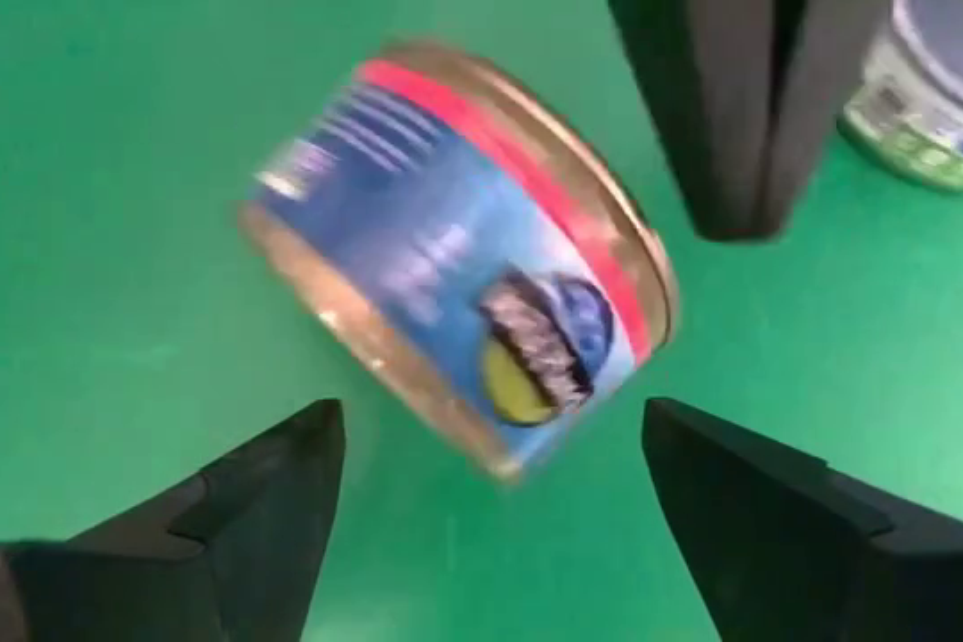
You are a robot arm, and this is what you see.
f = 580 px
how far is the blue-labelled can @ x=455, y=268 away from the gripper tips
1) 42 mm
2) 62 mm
1) 42 mm
